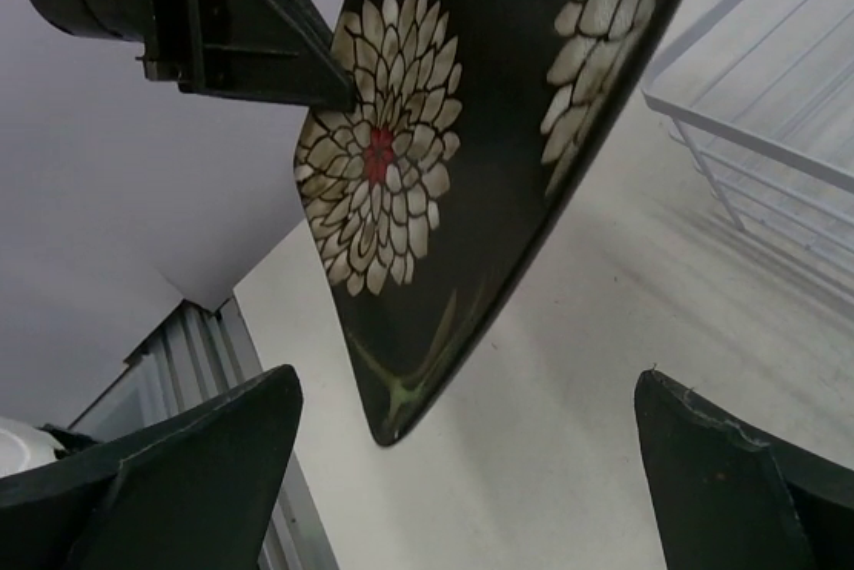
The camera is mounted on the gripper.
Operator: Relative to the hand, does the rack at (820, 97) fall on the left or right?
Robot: right
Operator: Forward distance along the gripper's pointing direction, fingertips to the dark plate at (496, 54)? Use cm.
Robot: 10.6 centimeters
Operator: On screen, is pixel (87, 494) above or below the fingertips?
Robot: below
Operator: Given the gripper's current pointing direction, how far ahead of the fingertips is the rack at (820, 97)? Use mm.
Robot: 274 millimeters
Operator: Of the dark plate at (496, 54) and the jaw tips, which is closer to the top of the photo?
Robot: the dark plate at (496, 54)
